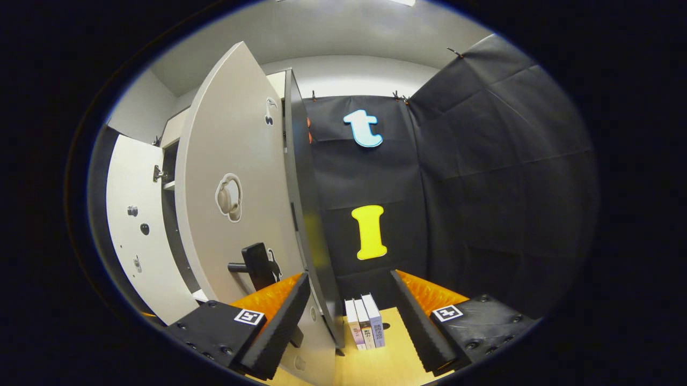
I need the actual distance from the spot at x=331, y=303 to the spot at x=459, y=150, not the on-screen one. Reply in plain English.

The direct distance between the spot at x=331, y=303 and the spot at x=459, y=150 works out to 82.6 centimeters.

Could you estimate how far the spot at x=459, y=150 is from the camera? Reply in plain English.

The spot at x=459, y=150 has a depth from the camera of 61.5 centimeters.

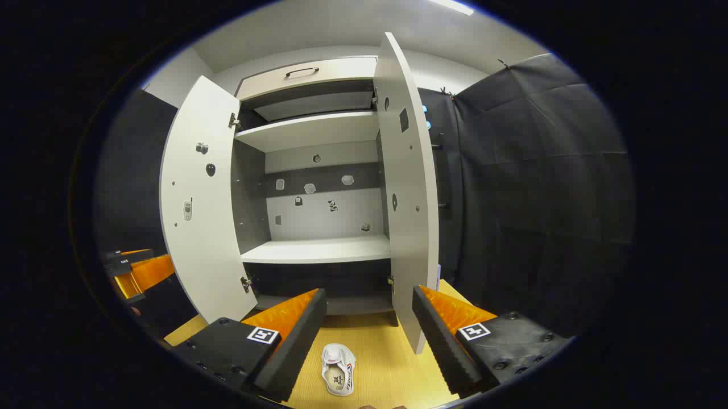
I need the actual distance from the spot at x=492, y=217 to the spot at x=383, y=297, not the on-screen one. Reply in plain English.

The direct distance between the spot at x=492, y=217 and the spot at x=383, y=297 works out to 76.1 centimeters.

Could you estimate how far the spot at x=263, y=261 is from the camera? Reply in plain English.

The spot at x=263, y=261 has a depth from the camera of 44.1 centimeters.

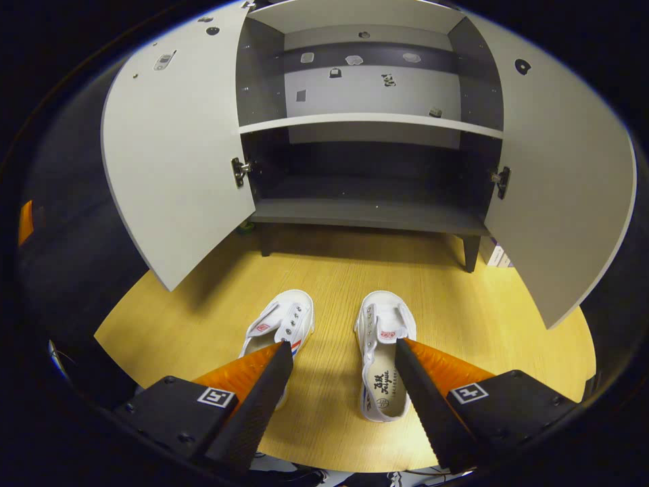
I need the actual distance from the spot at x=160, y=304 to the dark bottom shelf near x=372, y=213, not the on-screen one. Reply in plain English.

The direct distance between the spot at x=160, y=304 and the dark bottom shelf near x=372, y=213 works out to 51.9 centimeters.

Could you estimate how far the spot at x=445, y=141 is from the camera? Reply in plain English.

The spot at x=445, y=141 has a depth from the camera of 47.5 centimeters.

